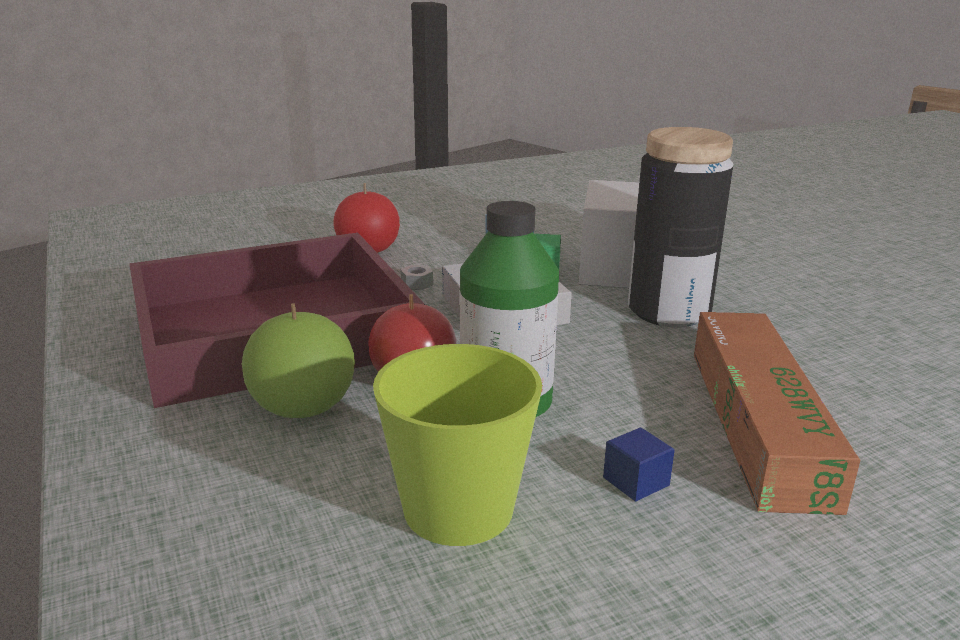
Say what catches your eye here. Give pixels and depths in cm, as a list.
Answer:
- nut [417, 276]: 70.9 cm
- jar [679, 224]: 60.7 cm

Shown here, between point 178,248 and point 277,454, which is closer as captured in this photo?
point 277,454

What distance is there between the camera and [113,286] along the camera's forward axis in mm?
717

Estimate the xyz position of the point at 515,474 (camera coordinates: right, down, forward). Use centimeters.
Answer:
(1.8, 7.8, 40.7)

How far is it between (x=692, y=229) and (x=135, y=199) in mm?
3321

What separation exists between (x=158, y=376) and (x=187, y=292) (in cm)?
16.7

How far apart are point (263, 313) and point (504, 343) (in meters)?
0.254

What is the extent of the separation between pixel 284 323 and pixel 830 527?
1.105 feet

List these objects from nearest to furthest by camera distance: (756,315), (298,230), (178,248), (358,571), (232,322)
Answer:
(358,571)
(756,315)
(232,322)
(178,248)
(298,230)

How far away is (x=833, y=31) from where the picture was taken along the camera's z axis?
341.5cm

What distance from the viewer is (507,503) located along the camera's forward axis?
0.415 meters

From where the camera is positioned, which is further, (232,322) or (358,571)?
(232,322)

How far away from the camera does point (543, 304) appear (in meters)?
0.493

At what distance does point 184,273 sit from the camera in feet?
2.197

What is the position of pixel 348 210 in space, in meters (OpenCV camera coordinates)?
(-0.125, -0.104, 0.760)

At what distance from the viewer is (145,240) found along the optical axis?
2.704 feet

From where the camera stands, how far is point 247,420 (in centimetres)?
52.1

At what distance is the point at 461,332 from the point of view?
519 mm
